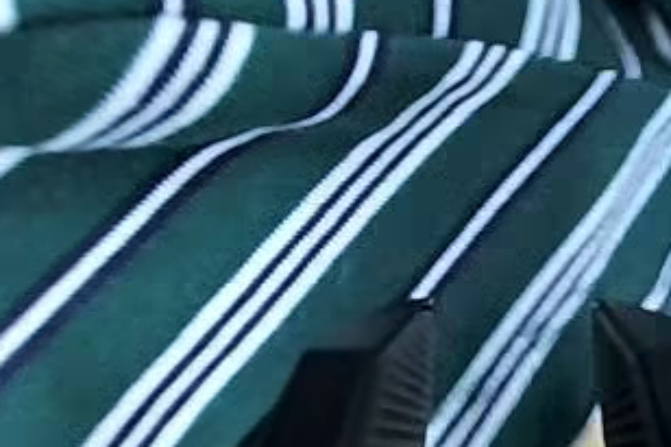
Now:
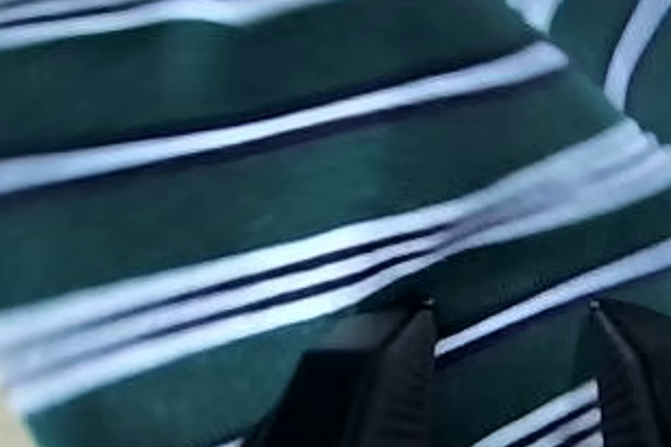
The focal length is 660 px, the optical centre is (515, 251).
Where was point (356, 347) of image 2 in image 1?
on the gripper
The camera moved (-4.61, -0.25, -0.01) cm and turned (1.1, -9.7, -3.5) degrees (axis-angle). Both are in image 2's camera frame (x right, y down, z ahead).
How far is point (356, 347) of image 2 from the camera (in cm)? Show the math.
Same point in image 1: it moves with the camera, so can't triangulate
Depth: about 7.5 cm
